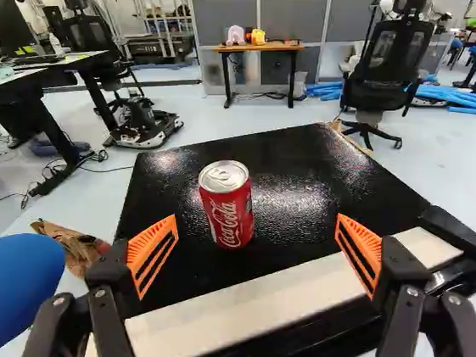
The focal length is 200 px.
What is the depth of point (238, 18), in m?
2.540
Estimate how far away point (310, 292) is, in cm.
21.7
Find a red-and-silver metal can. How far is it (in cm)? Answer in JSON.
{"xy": [224, 180], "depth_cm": 21.3}
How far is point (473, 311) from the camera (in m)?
0.093
